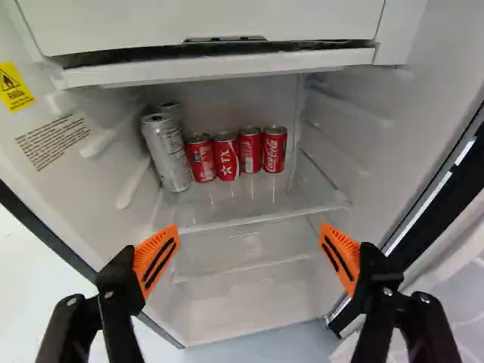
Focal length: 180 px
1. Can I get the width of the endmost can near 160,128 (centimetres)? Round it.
About 6cm
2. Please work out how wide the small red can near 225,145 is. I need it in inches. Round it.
About 2in
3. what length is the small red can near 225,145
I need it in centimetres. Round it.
About 11cm
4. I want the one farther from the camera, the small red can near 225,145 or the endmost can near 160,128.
The small red can
